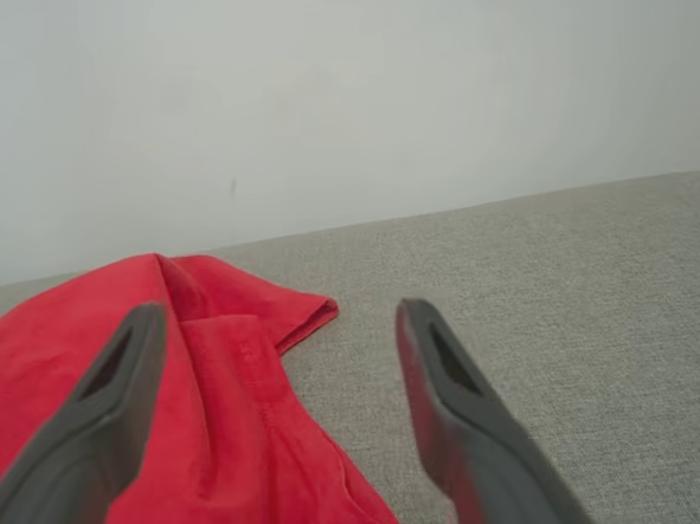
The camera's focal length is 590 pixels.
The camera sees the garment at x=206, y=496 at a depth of 19.4 centimetres.
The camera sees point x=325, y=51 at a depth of 53.2 centimetres.
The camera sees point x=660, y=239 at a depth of 36.2 centimetres.
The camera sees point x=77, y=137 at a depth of 55.7 centimetres.
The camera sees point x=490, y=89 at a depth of 55.3 centimetres.
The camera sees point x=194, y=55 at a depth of 52.8 centimetres.
